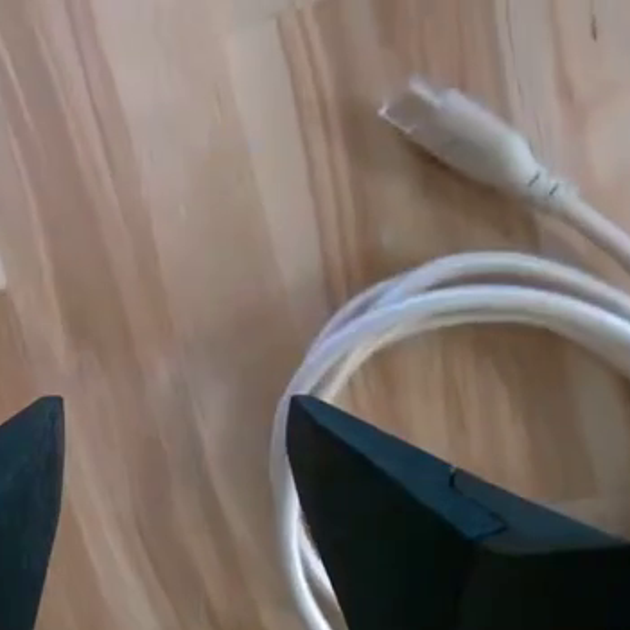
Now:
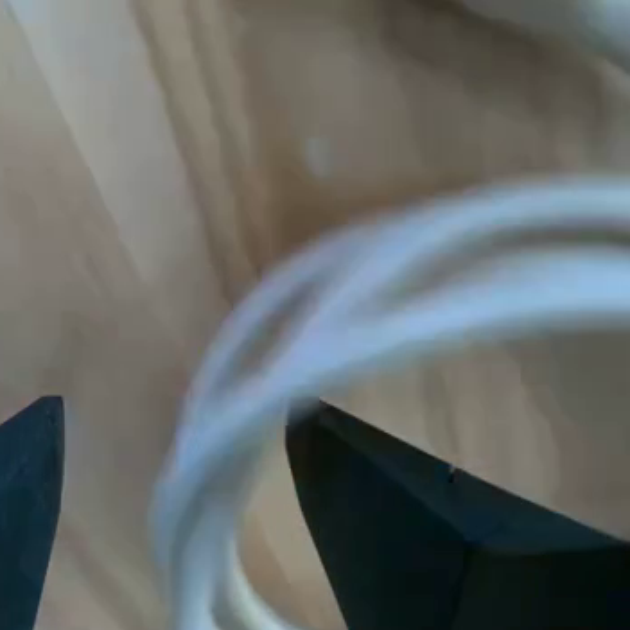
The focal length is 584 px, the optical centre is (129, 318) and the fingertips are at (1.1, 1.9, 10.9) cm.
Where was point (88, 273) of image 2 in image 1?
[254, 275]
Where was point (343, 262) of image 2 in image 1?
[384, 290]
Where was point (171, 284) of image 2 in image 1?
[299, 290]
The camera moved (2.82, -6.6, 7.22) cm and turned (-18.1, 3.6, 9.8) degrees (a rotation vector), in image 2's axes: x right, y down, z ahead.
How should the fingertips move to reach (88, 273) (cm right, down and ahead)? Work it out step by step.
Match in image 1: (254, 275)
Lens distortion: small
Without the rotation = (254, 275) rotated by (18.1, -3.6, -9.8) degrees = (198, 61)
Disparity in y = 61 − 273 = -212 px
Pixels from centre = 61 − 318 = -257 px
Depth = (focal length × move down − pixels from centre × move ahead) ÷ disparity = (584 × (-6.6) − (-257) × 7.22) ÷ (-212) = (-3854.4 − (-1855.54)) ÷ (-212) = -1998.86 ÷ (-212) = 9.4 cm
Right of the camera = (x − centre x) × depth ÷ focal length = (88 − 129) × 9.4 ÷ 584 = -0.7 cm
Down from the camera = (y − centre y) × depth ÷ focal length = (273 − 318) × 9.4 ÷ 584 = -0.7 cm
Offset = (right, down, depth) − fingertips = (-0.7, -0.7, 9.4) − (1.1, 1.9, 10.9) = (-1.8, -2.6, -1.5) cm
Between the fingers? no
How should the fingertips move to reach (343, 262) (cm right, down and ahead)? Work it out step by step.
Match in image 1: (384, 290)
Lens distortion: small
Without the rotation = (384, 290) rotated by (18.1, -3.6, -9.8) degrees = (334, 56)
Disparity in y = 56 − 262 = -206 px
Pixels from centre = 56 − 318 = -262 px
Depth = (focal length × move down − pixels from centre × move ahead) ÷ disparity = (584 × (-6.6) − (-262) × 7.22) ÷ (-206) = (-3854.4 − (-1891.64)) ÷ (-206) = -1962.76 ÷ (-206) = 9.5 cm
Right of the camera = (x − centre x) × depth ÷ focal length = (343 − 129) × 9.5 ÷ 584 = 3.5 cm
Down from the camera = (y − centre y) × depth ÷ focal length = (262 − 318) × 9.5 ÷ 584 = -0.9 cm
Offset = (right, down, depth) − fingertips = (3.5, -0.9, 9.5) − (1.1, 1.9, 10.9) = (2.4, -2.8, -1.4) cm
Between the fingers? no
